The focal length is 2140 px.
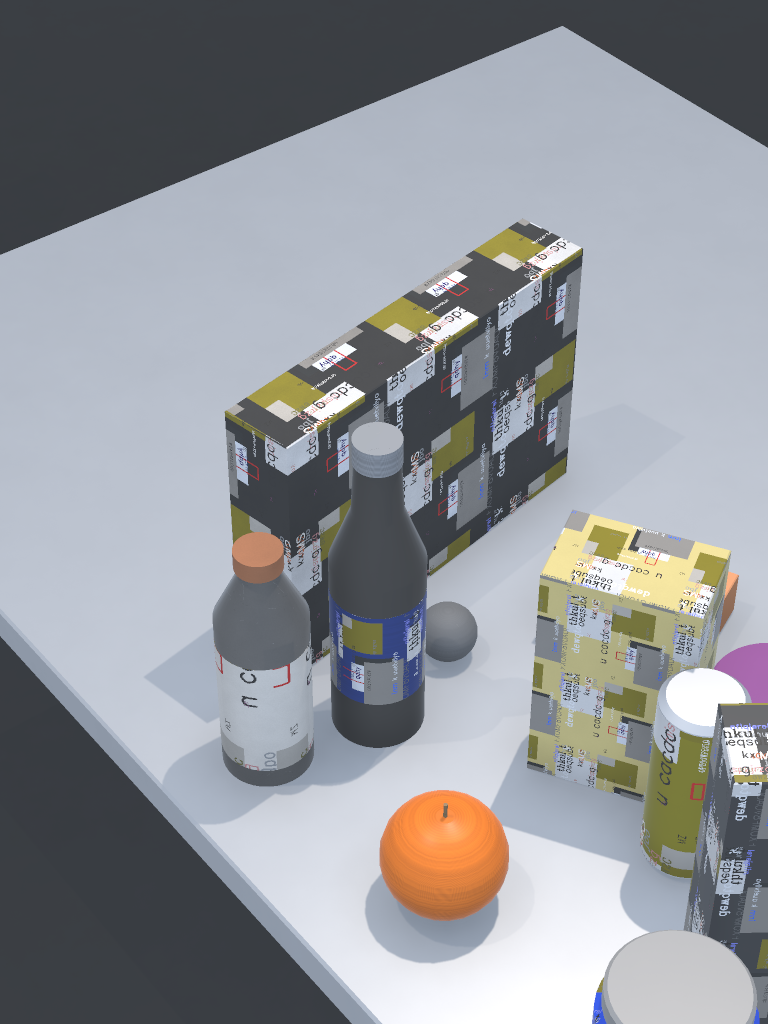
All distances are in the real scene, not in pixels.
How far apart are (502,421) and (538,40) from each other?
0.692 m

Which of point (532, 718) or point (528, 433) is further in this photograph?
point (528, 433)

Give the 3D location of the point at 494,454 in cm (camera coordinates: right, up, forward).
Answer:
(7.6, 3.9, 146.6)

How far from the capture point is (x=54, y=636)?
56.49 inches

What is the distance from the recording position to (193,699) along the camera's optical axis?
1392 mm

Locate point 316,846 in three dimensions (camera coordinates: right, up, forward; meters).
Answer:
(-0.041, -0.203, 1.301)

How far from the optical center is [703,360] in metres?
1.659

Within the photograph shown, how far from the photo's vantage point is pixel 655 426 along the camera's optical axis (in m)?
1.599

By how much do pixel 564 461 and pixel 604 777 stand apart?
0.300 metres

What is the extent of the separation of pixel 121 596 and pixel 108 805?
0.766 metres

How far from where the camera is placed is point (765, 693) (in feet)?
4.563

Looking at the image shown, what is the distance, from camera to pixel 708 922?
112.5 centimetres

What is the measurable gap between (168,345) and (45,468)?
0.548 ft

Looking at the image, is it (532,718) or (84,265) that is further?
(84,265)

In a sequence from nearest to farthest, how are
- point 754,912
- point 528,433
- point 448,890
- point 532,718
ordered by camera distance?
1. point 754,912
2. point 448,890
3. point 532,718
4. point 528,433

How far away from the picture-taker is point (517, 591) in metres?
1.467

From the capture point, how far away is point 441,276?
1403 mm
